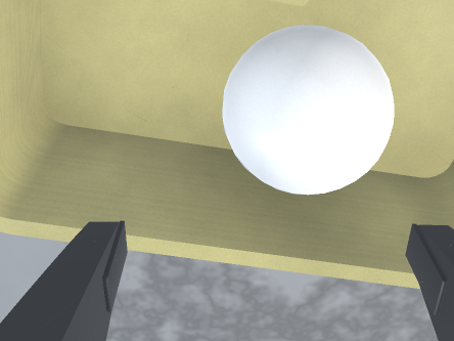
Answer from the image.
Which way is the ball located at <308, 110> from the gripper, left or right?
Right, that's it.
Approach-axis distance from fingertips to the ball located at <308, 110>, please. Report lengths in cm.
Close to 5.8cm.
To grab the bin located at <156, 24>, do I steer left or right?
I'd say left.
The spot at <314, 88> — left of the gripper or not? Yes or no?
No.
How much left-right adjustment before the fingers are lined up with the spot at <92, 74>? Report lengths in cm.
Best guess: 7.1cm left.
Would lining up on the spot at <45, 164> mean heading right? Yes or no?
No.
